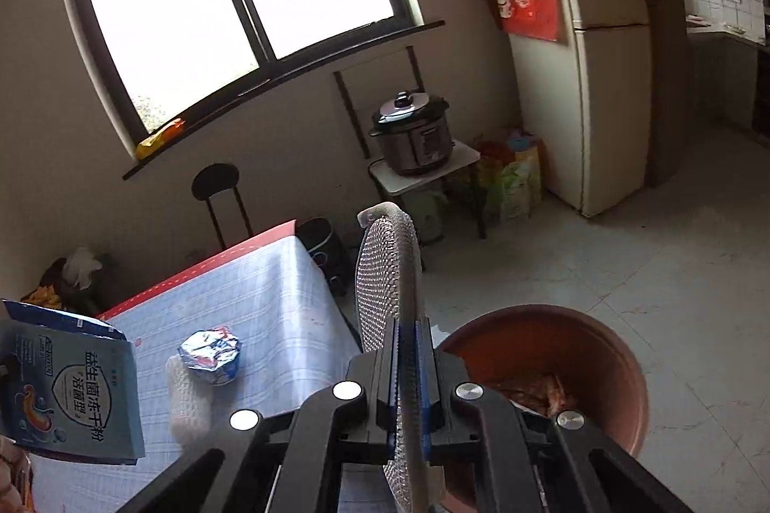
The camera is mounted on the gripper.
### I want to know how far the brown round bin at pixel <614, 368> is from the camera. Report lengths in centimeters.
29.9 centimeters

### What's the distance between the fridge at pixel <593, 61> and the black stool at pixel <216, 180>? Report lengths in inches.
58.1 inches

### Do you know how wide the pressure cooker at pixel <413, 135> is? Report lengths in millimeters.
276 millimeters

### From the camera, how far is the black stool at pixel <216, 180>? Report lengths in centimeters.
112.1 centimeters

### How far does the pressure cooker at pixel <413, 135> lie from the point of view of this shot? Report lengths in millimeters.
1114 millimeters

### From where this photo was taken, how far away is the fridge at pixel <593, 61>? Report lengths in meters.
0.921 meters

